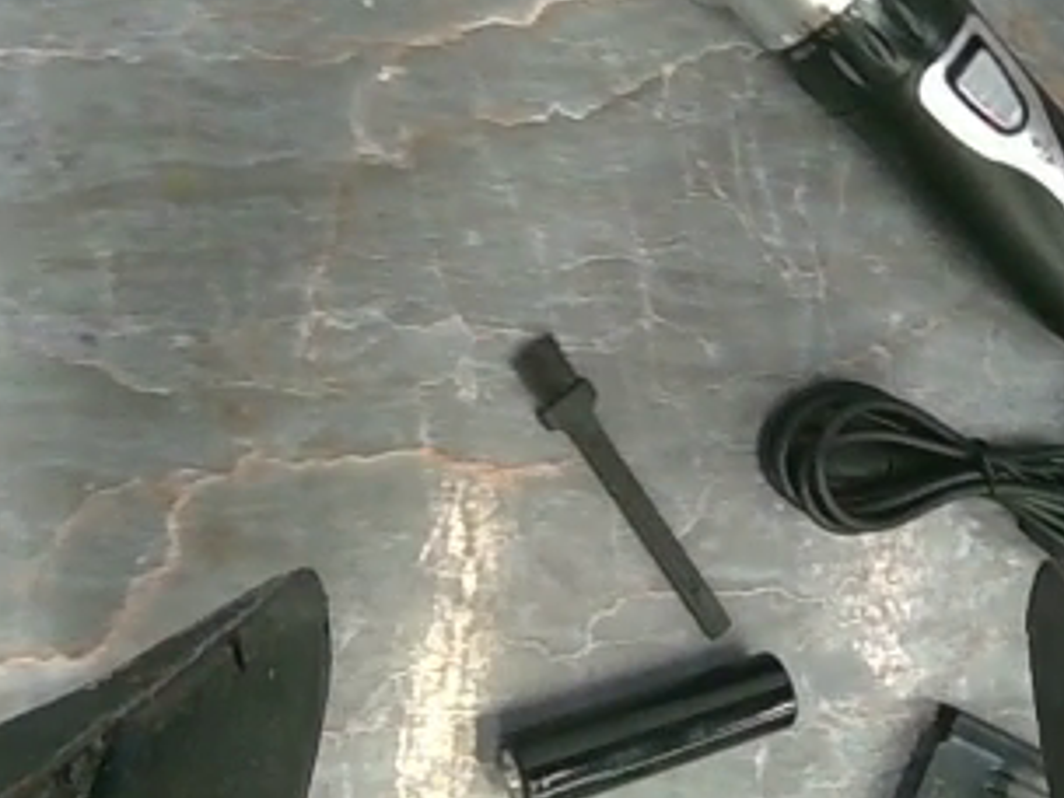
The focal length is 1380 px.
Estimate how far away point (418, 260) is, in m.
0.282
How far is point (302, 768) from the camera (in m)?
0.141
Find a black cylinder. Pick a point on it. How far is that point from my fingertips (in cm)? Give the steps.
Where the fingertips would meet: pixel (675, 603), depth ≈ 14.9 cm
Black cylinder: pixel (558, 761), depth ≈ 28.8 cm
Forward = object depth - fingertip depth = 28.8 - 14.9 = 13.9 cm
Right of the fingertips ≈ -2.6 cm
Down from the fingertips ≈ 5.1 cm
Straight-line distance = sqrt(forward^2 + right^2 + down^2) = sqrt(13.9^2 + (-2.6)^2 + 5.1^2) = 15.0 cm
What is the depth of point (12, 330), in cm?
24.9
